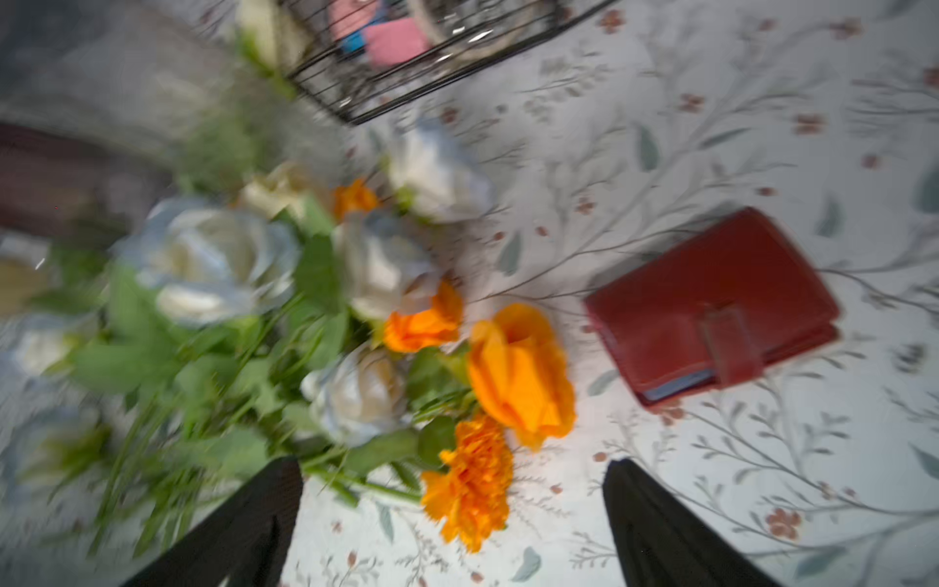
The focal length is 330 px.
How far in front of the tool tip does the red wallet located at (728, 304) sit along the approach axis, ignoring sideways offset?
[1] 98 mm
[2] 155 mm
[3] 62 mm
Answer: [1] 98 mm
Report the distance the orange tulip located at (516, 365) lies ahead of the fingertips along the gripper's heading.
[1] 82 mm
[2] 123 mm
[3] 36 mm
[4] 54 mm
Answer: [1] 82 mm
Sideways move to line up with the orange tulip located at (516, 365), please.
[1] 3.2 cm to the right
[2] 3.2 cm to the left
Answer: [1] 3.2 cm to the right
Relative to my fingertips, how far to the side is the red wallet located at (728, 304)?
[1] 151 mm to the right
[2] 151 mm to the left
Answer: [1] 151 mm to the right
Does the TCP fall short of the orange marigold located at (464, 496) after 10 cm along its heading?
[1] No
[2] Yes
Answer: [1] No
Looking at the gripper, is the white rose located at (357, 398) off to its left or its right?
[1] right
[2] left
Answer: [2] left
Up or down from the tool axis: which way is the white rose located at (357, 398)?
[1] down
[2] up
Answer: [1] down
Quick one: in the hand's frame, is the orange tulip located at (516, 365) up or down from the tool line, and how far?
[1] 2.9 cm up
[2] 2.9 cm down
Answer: [2] 2.9 cm down
